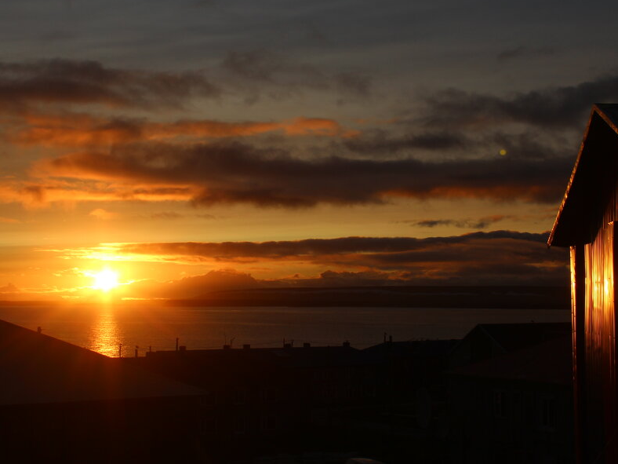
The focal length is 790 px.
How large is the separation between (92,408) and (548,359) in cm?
2052

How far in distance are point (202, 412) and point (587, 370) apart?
47.4 m

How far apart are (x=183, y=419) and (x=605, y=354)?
11971mm

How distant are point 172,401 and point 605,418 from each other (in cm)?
1155

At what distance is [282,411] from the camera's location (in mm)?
65265

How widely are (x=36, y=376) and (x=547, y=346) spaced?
2288cm

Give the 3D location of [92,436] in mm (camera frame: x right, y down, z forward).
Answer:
(-5577, 5276, 20948)

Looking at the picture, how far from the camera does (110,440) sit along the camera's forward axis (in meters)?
21.2

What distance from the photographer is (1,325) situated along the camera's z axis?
2481 cm

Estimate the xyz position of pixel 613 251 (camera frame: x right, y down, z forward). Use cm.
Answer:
(539, 35, 1369)

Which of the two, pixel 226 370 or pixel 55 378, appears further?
pixel 226 370

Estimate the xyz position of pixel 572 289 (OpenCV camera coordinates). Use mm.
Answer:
(5829, 1268, 17162)

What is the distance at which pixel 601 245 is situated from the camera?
15044mm

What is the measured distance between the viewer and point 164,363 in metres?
66.8

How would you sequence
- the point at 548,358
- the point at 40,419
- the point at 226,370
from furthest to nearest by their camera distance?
1. the point at 226,370
2. the point at 548,358
3. the point at 40,419

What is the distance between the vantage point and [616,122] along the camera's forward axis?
12.0 meters

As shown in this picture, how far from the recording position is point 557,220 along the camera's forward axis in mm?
16306

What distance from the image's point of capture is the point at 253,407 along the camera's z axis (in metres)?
63.8

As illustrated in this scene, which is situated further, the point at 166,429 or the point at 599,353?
the point at 166,429

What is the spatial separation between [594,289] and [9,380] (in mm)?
15052

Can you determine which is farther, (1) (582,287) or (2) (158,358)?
(2) (158,358)

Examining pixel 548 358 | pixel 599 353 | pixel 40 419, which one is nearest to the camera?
pixel 599 353

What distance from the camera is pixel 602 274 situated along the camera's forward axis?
14847 mm
